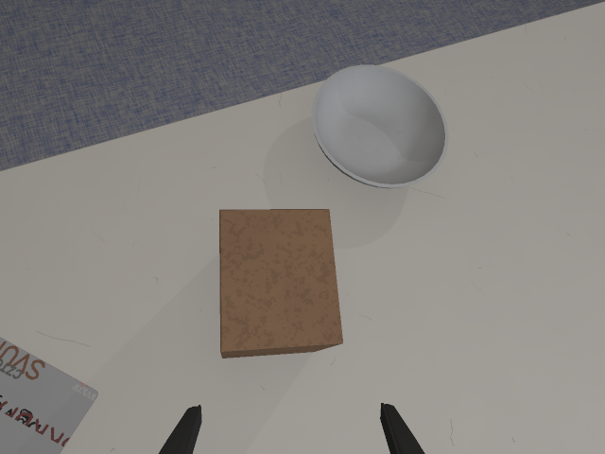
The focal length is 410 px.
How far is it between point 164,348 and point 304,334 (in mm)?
116

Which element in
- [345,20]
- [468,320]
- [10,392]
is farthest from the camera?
[345,20]

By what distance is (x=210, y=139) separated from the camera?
1.105ft

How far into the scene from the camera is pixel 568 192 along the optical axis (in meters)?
0.38

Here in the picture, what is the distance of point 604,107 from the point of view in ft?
1.40

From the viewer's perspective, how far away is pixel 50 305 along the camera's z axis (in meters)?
0.27

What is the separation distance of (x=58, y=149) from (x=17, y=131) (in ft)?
0.40

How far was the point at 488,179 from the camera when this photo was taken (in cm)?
37.1

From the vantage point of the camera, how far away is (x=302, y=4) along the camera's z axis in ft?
4.80

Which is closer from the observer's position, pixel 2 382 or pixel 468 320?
pixel 2 382

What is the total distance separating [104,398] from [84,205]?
0.14 metres

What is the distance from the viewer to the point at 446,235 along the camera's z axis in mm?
344

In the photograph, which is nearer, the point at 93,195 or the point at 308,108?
the point at 93,195

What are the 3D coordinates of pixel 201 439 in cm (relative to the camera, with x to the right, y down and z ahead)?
(-6.5, 13.6, 26.3)

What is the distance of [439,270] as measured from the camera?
0.33 meters

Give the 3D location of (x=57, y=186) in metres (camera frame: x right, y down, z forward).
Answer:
(-0.181, -0.030, 0.302)

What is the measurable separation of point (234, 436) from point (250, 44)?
133.0 centimetres
